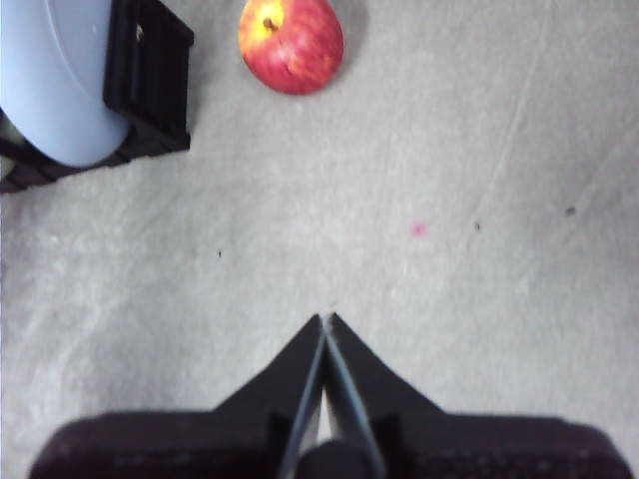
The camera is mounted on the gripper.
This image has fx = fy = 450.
> What distance lies between the apple located at x=292, y=39 and the tips of the gripper? Roughly is fine. Tell me briefly.
9 inches in a straight line.
